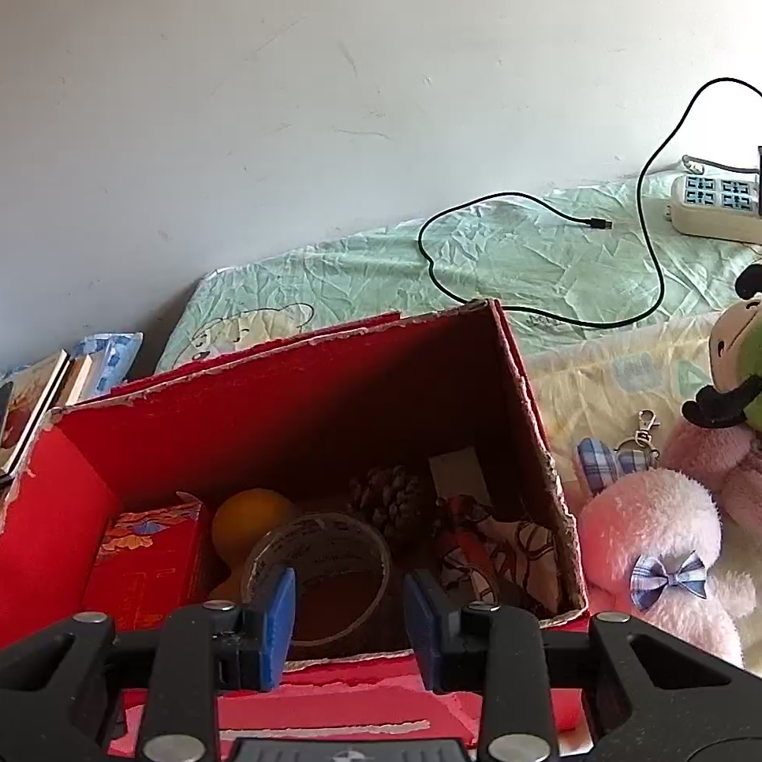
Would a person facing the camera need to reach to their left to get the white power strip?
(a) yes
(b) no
(a)
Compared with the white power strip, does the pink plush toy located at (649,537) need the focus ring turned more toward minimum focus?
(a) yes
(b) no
(a)
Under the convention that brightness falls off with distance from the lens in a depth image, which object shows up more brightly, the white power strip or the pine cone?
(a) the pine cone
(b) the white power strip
(a)
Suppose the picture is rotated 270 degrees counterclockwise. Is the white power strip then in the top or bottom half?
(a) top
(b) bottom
(b)
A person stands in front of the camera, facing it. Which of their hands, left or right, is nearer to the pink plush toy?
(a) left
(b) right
(a)
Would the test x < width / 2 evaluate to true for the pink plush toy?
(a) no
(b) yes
(a)
